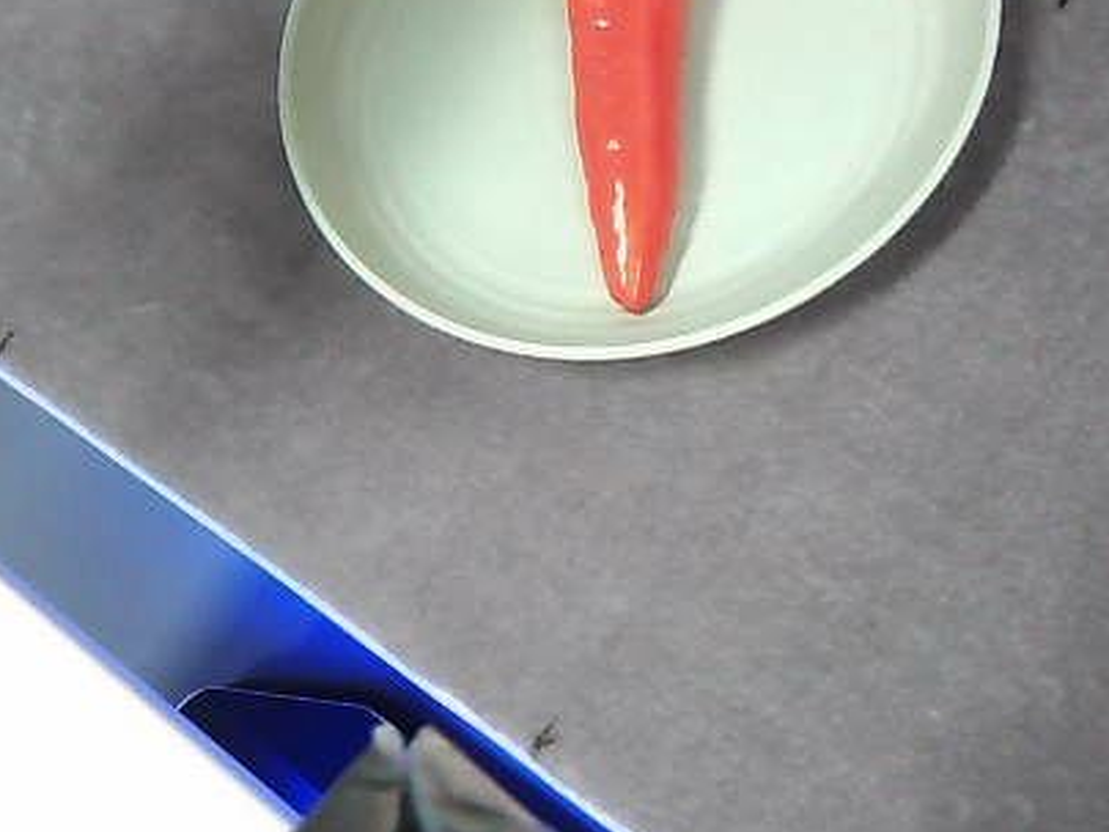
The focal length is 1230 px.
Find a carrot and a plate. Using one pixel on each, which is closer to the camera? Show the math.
Carrot: at (627, 70), depth ≈ 33.8 cm
Plate: at (443, 124), depth ≈ 38.2 cm
Compare the depths: 33.8 < 38.2
Answer: carrot
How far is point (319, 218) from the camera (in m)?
0.36
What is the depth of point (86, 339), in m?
0.40
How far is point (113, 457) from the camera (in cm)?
38.5
